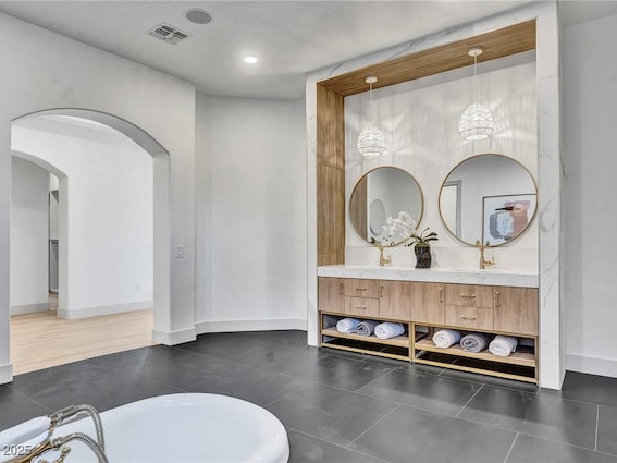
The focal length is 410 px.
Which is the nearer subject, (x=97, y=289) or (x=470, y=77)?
(x=470, y=77)

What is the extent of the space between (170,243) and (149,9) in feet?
7.56

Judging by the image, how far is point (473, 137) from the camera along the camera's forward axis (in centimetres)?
360

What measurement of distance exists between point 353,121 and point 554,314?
2839mm

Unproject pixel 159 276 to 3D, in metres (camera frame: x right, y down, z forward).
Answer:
(-1.67, 0.50, 4.67)

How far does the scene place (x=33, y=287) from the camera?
6774 millimetres

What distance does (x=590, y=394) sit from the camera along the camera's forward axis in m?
2.91

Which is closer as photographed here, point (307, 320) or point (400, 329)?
point (400, 329)

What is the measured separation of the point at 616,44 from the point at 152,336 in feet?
17.2

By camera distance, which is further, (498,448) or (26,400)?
(26,400)

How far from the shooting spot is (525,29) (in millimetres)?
3276

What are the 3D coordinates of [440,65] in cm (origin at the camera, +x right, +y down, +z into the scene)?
(126, -158, 394)

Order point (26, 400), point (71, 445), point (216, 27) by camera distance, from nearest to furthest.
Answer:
1. point (71, 445)
2. point (26, 400)
3. point (216, 27)

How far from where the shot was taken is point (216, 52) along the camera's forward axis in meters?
4.05

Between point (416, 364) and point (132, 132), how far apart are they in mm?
3659

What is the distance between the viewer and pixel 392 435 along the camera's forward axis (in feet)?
7.61

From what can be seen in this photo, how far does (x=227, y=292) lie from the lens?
17.2ft

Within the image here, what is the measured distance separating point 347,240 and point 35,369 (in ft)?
10.5

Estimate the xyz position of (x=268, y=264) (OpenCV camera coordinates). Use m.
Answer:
(-0.51, 0.42, 5.31)

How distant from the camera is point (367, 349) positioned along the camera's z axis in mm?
4109

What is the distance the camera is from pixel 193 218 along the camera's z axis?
4.86 metres

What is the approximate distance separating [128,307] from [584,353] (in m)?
6.32

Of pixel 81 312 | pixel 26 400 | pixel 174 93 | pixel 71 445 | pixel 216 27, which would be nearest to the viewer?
pixel 71 445
